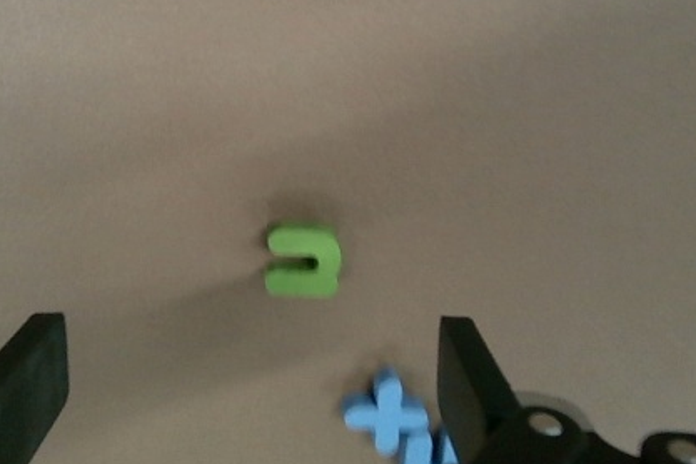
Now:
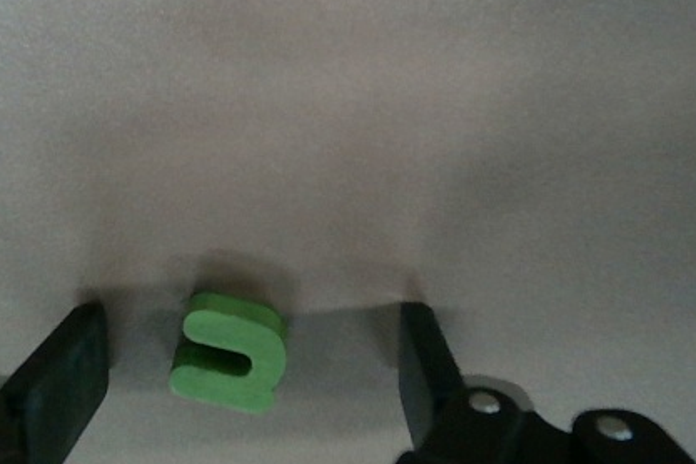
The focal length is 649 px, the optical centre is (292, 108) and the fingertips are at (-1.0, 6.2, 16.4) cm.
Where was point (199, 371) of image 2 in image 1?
[283, 273]
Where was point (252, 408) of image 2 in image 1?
[324, 293]
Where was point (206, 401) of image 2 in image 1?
[290, 294]
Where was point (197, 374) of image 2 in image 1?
[282, 275]
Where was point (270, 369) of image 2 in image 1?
[332, 263]
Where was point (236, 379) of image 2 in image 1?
[309, 274]
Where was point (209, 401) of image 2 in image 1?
[292, 293]
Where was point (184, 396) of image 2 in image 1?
[276, 292]
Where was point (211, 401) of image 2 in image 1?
[293, 293]
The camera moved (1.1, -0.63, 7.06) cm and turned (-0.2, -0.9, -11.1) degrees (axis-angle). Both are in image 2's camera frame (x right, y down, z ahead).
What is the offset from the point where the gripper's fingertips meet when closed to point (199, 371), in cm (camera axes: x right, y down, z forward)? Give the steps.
In image 1: (283, 273)
Lens distortion: small
Without the rotation = (283, 273) rotated by (0.2, 0.9, 11.1) degrees = (262, 267)
Disparity in y = 267 - 371 = -104 px
Pixels from centre = 267 - 108 = 159 px
Depth = (focal length * move down - pixels from centre * move ahead) / disparity = (649 * (-0.63) - 159 * 7.06) / (-104) = (-408.87 - 1122.54) / (-104) = -1531.41 / (-104) = 14.7 cm
Right of the camera = (x - centre x) * depth / focal length = (199 - 292) * 14.7 / 649 = -2.1 cm
Down from the camera = (y - centre y) * depth / focal length = (371 - 108) * 14.7 / 649 = 6.0 cm
Offset = (right, down, depth) - fingertips = (-2.1, 6.0, 14.7) - (-1.0, 6.2, 16.4) = (-1.1, -0.2, -1.7) cm
If I closed now, would that point be between the fingertips? yes
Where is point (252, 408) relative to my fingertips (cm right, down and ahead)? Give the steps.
In image 1: (324, 293)
Lens distortion: small
Without the rotation = (324, 293) rotated by (0.2, 0.9, 11.1) degrees = (298, 294)
Disparity in y = 294 - 408 = -114 px
Pixels from centre = 294 - 108 = 186 px
Depth = (focal length * move down - pixels from centre * move ahead) / disparity = (649 * (-0.63) - 186 * 7.06) / (-114) = (-408.87 - 1313.16) / (-114) = -1722.03 / (-114) = 15.1 cm
Right of the camera = (x - centre x) * depth / focal length = (252 - 292) * 15.1 / 649 = -0.9 cm
Down from the camera = (y - centre y) * depth / focal length = (408 - 108) * 15.1 / 649 = 7.0 cm
Offset = (right, down, depth) - fingertips = (-0.9, 7.0, 15.1) - (-1.0, 6.2, 16.4) = (0.1, 0.8, -1.3) cm
If I closed now, would that point be between the fingertips? yes
